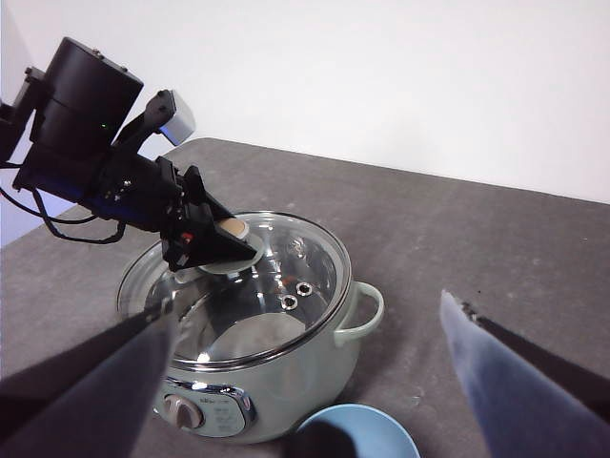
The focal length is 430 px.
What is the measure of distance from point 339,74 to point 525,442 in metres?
0.809

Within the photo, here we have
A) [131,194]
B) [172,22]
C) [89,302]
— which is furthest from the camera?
[172,22]

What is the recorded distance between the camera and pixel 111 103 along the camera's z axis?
31.0 cm

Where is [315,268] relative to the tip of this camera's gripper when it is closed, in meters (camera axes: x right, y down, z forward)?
(0.003, 0.022, 0.371)

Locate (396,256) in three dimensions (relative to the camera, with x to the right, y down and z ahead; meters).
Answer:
(0.127, 0.044, 0.656)

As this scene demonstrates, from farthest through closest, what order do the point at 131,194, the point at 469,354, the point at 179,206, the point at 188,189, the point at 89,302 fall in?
the point at 89,302 → the point at 188,189 → the point at 179,206 → the point at 131,194 → the point at 469,354

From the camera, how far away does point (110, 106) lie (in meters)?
0.311

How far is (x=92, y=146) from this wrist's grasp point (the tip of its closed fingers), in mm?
261

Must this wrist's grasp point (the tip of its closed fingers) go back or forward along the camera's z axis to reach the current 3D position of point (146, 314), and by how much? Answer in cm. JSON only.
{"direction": "back", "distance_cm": 2.1}

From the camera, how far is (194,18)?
92.0cm

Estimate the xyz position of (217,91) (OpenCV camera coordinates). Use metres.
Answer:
(-0.221, -0.318, 1.003)

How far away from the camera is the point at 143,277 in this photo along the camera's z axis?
47.9cm

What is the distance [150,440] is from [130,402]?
42.1 centimetres

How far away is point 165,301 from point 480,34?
0.600 metres

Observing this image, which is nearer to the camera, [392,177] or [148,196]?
[148,196]

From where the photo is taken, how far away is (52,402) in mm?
75

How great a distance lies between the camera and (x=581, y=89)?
2.093ft

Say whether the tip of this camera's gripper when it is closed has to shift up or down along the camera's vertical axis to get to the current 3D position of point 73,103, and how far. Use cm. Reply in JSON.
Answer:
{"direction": "up", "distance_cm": 11.2}

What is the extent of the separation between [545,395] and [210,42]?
38.98 inches

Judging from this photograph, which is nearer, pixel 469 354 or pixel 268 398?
pixel 469 354

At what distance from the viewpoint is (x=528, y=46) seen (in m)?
0.643

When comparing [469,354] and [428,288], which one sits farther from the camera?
[428,288]

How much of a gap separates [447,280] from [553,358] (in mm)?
528

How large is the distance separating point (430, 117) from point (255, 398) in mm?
597

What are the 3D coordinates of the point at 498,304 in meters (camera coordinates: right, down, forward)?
(0.241, 0.100, 0.558)

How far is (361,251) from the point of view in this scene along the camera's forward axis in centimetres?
67.2

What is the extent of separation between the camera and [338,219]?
2.446 ft
